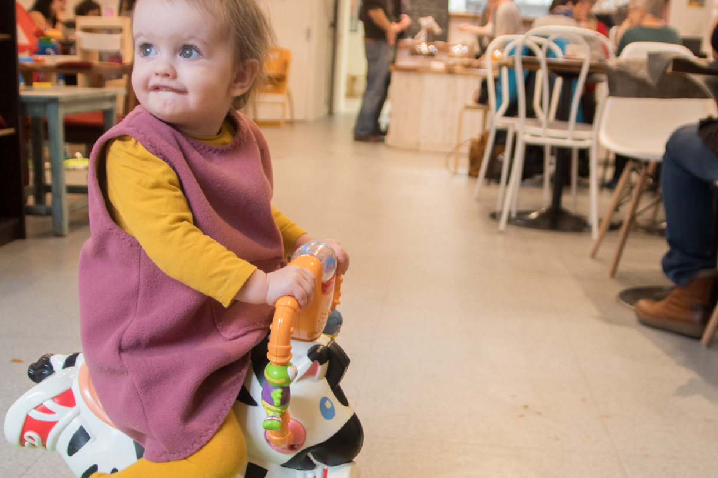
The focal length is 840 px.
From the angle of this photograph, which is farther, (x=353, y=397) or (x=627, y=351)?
(x=627, y=351)

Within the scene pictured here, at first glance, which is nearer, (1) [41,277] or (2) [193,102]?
(2) [193,102]

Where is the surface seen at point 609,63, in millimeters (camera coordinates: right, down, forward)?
(867, -606, 2889)

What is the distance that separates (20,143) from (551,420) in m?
2.28

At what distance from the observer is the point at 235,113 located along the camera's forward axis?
1.04 meters

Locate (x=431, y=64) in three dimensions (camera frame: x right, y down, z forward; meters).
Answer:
(0.59, -1.42, 6.85)

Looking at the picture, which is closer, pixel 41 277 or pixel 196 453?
pixel 196 453

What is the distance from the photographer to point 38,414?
1022mm

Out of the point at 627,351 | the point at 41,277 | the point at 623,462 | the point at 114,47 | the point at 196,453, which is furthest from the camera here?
the point at 114,47

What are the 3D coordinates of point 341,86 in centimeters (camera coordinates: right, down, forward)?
(-24, -214, 1176)

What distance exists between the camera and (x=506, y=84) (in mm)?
4241

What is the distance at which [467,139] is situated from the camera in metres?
6.76

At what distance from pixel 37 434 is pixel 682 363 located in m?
1.70

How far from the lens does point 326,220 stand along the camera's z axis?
3738mm

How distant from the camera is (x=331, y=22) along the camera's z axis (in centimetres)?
1038

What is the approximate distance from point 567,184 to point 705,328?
10.4ft

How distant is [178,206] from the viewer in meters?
0.88

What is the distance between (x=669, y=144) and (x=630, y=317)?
0.54m

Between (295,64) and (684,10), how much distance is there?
13.8 ft

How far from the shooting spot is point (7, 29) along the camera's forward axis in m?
3.14

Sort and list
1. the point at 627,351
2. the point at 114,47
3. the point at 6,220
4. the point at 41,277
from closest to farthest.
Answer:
the point at 627,351 < the point at 41,277 < the point at 6,220 < the point at 114,47

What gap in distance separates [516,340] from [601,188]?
340cm

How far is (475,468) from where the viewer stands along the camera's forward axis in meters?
1.56
